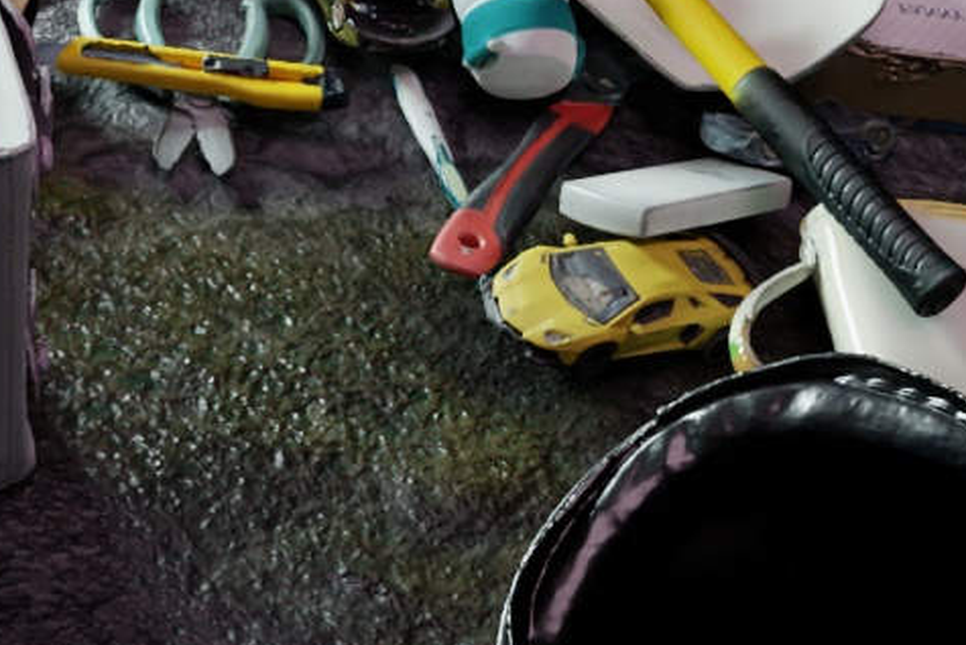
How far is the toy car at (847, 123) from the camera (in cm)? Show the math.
Opposite edges: (701, 142), (900, 131)
Real size: about 11.2 cm
Size in the image = sqrt((900 - 701)^2 + (142 - 131)^2) = 199 px
Focal length: about 1870 px
Distance from the camera = focal length * real size / size in the image = 1870 * 11.2 / 199 = 105.2 cm
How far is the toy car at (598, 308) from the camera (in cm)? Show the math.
Opposite edges: (481, 295), (749, 291)
Real size: about 13.2 cm
Size in the image = sqrt((749 - 481)^2 + (295 - 291)^2) = 268 px
Distance from the camera = focal length * real size / size in the image = 1870 * 13.2 / 268 = 92.1 cm
